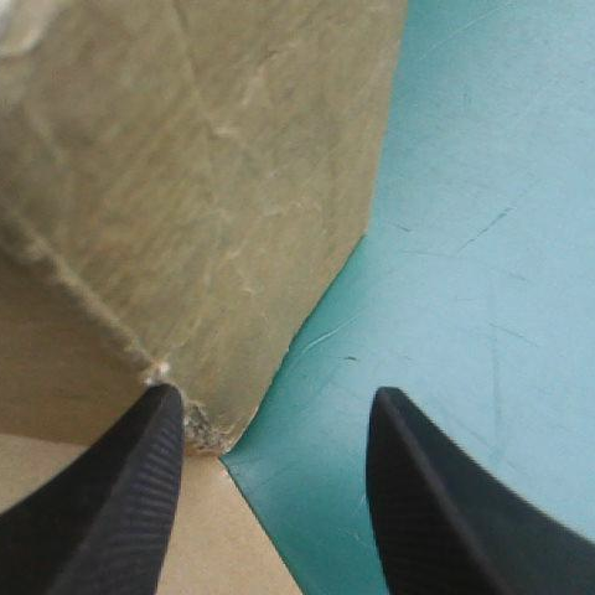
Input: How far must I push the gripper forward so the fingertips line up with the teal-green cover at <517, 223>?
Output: Approx. 4.7 inches
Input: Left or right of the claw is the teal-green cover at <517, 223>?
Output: Right
